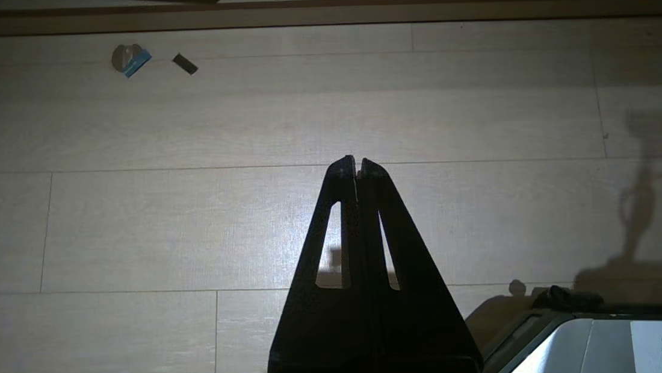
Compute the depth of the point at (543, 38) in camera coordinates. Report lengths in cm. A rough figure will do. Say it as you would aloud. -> sixty-eight centimetres
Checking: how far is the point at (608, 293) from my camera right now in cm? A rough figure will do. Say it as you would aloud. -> sixty-one centimetres
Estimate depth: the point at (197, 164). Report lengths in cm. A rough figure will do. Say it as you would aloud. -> sixty-five centimetres
